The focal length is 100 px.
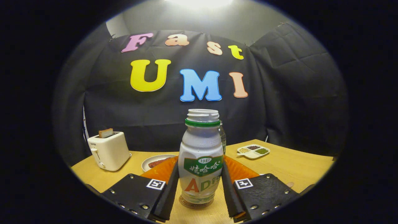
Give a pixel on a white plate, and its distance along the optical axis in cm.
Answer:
(146, 164), 29.7 cm

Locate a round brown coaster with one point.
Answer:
(196, 203)

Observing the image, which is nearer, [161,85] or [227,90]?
[161,85]

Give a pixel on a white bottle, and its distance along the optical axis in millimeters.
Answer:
(200, 152), 93 millimeters

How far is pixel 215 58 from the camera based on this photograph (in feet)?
2.398

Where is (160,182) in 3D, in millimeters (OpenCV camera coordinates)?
(-35, 64, 63)

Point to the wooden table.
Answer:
[295, 167]

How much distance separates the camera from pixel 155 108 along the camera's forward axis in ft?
1.895

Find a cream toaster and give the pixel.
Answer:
[108,151]

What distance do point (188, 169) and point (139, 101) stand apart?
608mm

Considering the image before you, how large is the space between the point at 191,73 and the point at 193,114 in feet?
2.175

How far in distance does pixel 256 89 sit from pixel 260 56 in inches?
19.34

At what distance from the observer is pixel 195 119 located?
0.098 meters

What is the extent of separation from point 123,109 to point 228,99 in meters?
0.754

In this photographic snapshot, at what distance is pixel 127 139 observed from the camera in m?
0.500

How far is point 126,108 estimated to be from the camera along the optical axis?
50.5 cm

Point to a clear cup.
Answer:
(222, 137)

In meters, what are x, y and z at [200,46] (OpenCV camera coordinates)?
(-0.017, -0.682, 0.681)

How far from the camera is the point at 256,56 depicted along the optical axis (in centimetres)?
86.8

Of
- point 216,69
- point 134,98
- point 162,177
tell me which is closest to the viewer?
point 162,177

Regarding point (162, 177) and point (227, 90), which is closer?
point (162, 177)

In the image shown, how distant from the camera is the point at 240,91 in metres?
0.804

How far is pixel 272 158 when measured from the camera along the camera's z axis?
1.071ft
